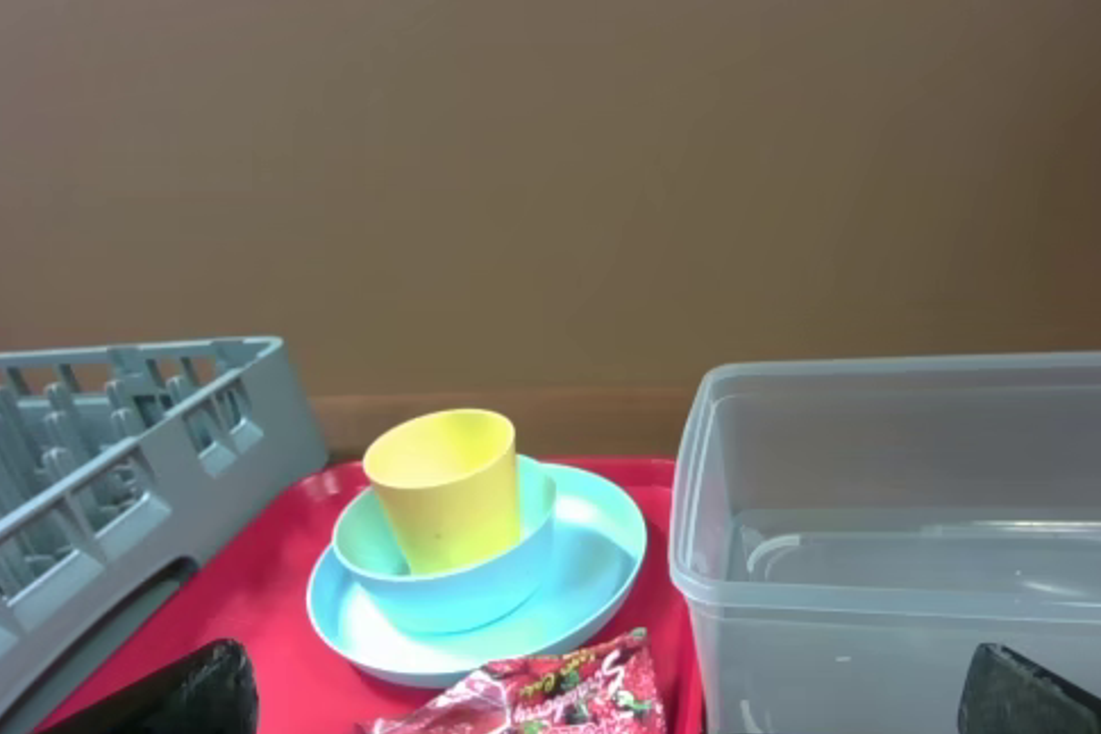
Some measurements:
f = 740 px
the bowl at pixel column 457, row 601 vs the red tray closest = The bowl
